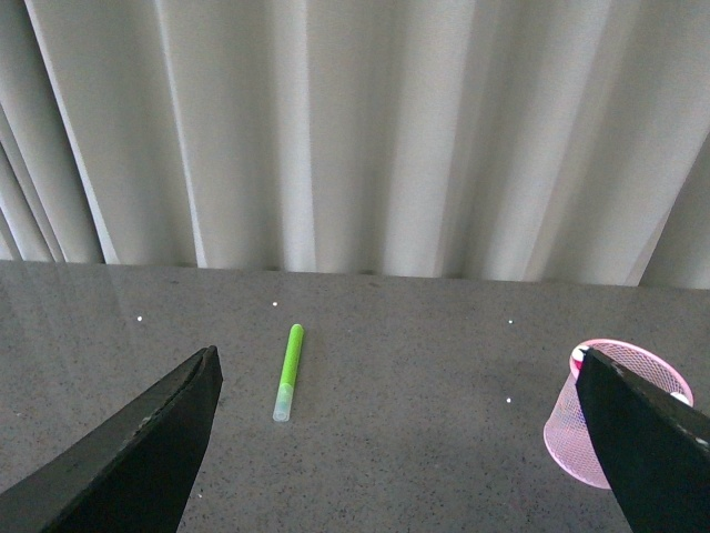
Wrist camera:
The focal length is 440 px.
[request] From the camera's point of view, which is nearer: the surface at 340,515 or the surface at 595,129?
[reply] the surface at 340,515
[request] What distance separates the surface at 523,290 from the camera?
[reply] 65.3 centimetres
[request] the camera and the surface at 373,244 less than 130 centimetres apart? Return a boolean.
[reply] true
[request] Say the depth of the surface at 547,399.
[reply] 47.1 centimetres
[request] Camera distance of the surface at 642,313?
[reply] 61.5 centimetres
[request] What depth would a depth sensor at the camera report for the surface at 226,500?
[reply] 35.9 centimetres
